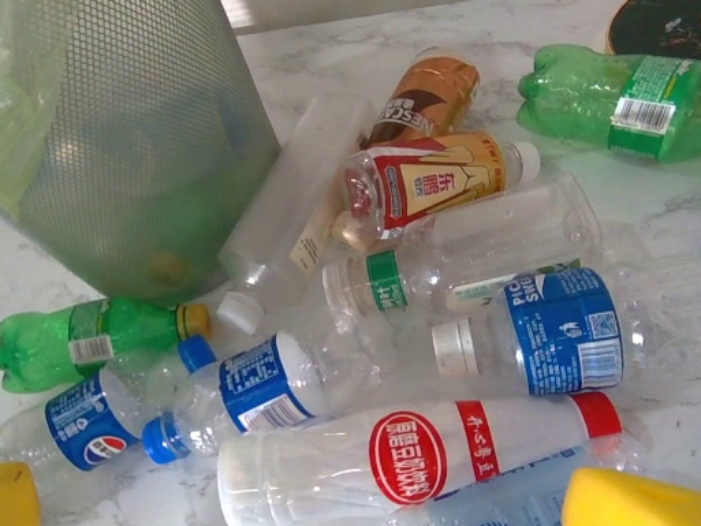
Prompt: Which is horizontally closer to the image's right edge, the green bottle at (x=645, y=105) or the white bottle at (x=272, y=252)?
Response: The green bottle

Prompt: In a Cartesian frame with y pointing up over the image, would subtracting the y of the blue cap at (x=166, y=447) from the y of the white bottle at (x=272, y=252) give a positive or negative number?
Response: Positive

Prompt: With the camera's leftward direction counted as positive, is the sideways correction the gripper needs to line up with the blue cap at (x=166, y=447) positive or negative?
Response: Positive

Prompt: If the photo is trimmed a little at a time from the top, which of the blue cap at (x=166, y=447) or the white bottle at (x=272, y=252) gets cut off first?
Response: The white bottle

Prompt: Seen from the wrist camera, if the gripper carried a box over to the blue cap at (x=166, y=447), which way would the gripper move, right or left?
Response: Left

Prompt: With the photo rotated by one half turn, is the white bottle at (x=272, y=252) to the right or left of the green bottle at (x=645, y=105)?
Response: Right

